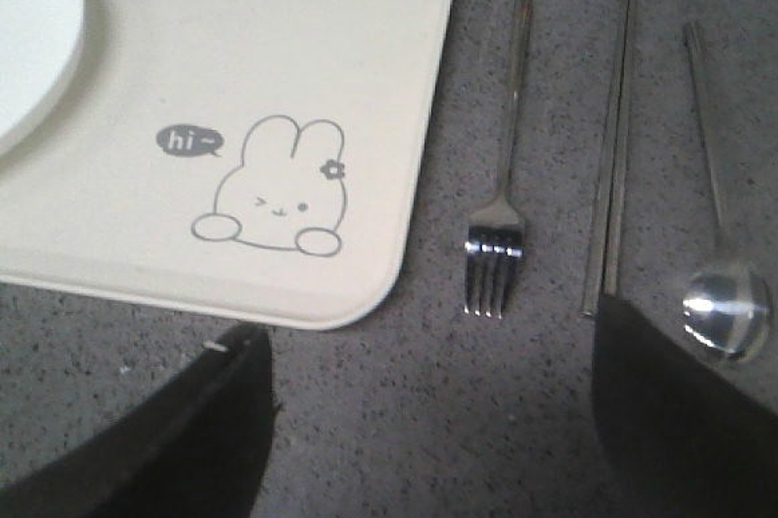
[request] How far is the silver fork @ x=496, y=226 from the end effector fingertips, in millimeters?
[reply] 183 mm
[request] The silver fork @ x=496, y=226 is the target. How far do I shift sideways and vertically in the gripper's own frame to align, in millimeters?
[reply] right by 28 mm, then down by 51 mm
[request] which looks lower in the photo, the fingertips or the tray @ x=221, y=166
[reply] the fingertips
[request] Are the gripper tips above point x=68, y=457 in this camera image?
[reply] yes
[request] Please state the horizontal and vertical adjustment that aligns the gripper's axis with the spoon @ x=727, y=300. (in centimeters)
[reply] right by 12.6 cm, then down by 7.5 cm
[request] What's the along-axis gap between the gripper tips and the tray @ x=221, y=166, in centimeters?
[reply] 19.6 cm
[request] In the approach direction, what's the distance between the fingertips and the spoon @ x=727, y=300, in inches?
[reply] 6.0 in
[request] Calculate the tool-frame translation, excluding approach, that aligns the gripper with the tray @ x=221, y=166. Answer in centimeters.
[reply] left by 10.0 cm, then down by 3.0 cm
